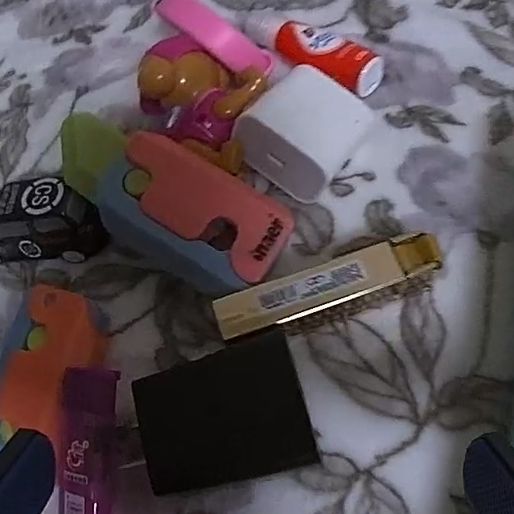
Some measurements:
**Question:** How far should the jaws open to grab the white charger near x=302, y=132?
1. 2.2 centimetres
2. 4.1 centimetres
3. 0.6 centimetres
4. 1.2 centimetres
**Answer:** 2. 4.1 centimetres

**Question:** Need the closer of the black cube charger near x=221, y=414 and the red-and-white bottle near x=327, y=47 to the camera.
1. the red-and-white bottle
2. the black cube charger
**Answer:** 2. the black cube charger

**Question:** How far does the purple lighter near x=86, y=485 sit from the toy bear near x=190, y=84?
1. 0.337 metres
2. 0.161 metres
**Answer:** 2. 0.161 metres

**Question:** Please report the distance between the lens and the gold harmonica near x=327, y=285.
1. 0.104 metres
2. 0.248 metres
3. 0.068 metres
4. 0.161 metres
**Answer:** 4. 0.161 metres

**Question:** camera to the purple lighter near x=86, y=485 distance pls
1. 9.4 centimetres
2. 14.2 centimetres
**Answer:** 2. 14.2 centimetres

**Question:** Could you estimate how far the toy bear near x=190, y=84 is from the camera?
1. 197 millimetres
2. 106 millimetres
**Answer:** 1. 197 millimetres

